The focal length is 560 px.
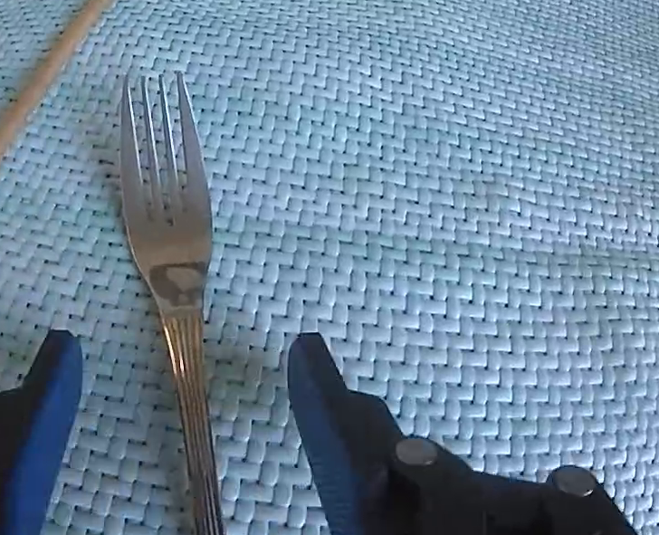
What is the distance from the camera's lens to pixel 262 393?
0.436ft

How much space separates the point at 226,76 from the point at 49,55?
6.6cm

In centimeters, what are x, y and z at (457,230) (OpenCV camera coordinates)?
(3.9, -1.0, 16.7)

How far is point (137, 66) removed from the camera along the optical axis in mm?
174

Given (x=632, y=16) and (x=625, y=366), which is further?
(x=632, y=16)

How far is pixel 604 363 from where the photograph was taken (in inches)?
5.98

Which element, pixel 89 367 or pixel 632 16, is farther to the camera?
pixel 632 16

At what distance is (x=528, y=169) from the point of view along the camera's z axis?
18.4 centimetres

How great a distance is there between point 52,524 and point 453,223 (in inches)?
5.36

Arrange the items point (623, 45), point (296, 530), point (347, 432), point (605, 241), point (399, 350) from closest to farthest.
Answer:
point (347, 432)
point (296, 530)
point (399, 350)
point (605, 241)
point (623, 45)

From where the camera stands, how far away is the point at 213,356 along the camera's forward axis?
134mm

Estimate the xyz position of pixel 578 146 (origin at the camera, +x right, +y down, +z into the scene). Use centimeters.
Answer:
(9.7, -4.1, 19.4)

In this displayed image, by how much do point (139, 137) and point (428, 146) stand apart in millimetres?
94

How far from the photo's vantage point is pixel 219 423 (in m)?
0.127

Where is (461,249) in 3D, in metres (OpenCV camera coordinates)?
(0.039, -0.005, 0.163)

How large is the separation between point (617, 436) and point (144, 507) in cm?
12.8

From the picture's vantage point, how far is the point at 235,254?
0.487 ft

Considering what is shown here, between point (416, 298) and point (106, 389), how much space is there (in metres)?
0.084

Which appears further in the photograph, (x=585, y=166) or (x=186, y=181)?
(x=585, y=166)

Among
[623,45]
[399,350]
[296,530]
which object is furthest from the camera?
[623,45]

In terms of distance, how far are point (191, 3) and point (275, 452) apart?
169 mm

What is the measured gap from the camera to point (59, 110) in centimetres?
16.1

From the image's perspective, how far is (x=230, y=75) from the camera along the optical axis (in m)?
0.180
